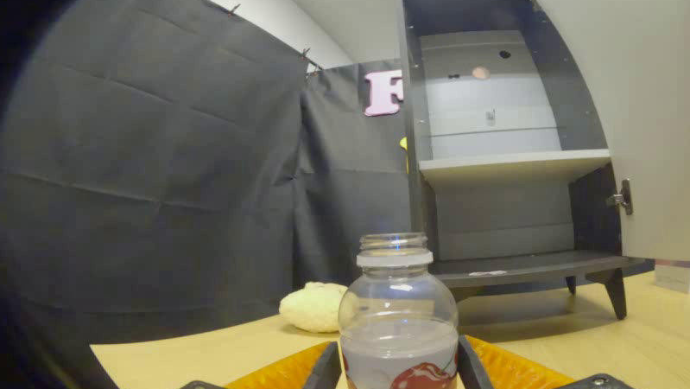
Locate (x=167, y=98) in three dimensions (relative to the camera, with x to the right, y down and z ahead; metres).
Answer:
(-0.192, -0.113, 0.231)

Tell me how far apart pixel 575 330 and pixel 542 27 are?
243mm

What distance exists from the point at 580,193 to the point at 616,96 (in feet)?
0.292

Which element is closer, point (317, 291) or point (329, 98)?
point (317, 291)

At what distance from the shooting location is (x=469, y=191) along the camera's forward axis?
185mm

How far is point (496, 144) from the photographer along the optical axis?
186 millimetres

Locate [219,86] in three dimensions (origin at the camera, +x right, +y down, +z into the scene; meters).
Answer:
(-0.157, -0.146, 0.287)

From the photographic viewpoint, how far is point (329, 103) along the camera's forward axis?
393mm

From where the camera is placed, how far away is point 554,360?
2.78 inches

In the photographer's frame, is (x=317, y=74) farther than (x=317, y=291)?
Yes

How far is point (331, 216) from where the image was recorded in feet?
1.079

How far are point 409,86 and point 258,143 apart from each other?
231mm

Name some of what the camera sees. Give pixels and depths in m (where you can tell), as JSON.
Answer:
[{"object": "clear bottle", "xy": [397, 366]}, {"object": "grey cabinet", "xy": [507, 169], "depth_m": 0.123}]

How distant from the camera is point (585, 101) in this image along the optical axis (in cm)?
10.7

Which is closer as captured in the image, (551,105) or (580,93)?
(580,93)

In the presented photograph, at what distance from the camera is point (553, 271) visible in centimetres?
9.1

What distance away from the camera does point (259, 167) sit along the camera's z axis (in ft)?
1.057

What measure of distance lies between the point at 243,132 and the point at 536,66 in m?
0.323
